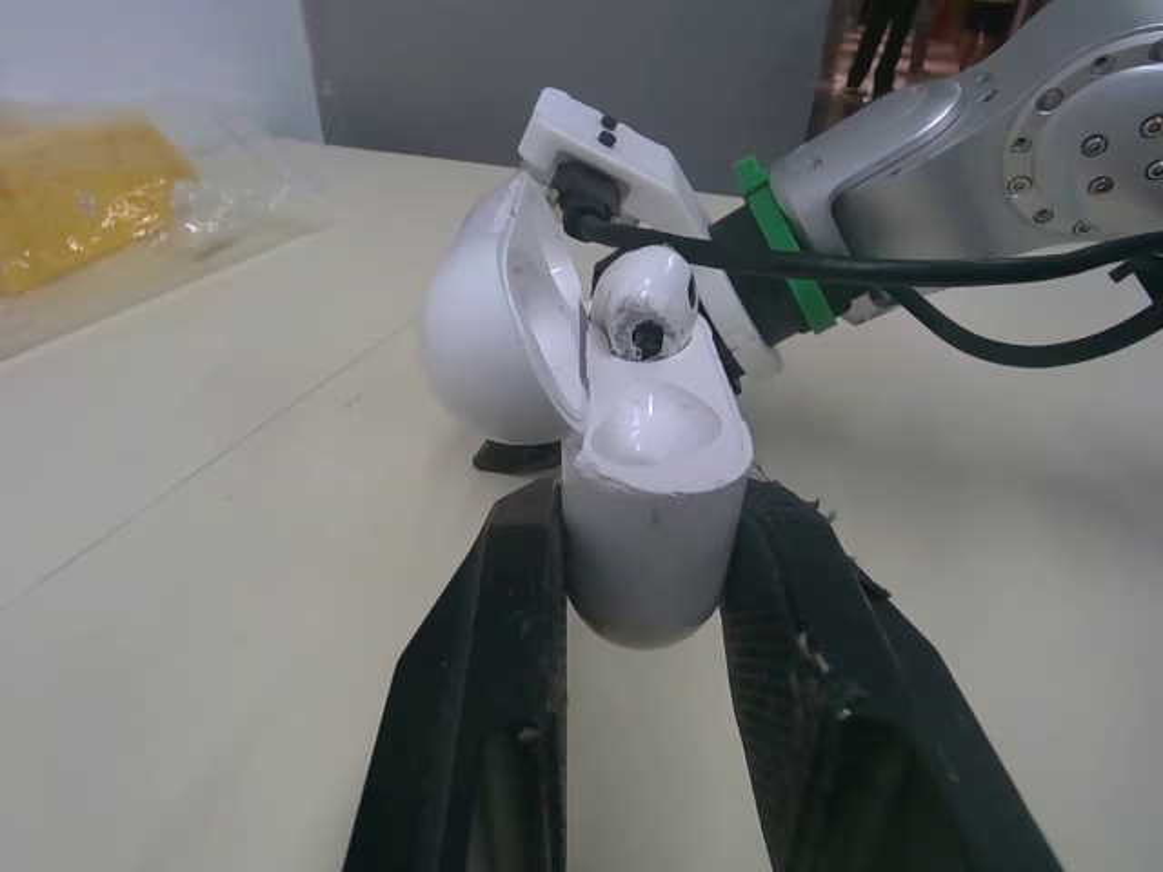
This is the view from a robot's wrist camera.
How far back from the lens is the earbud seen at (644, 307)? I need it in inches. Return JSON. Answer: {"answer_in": 3}
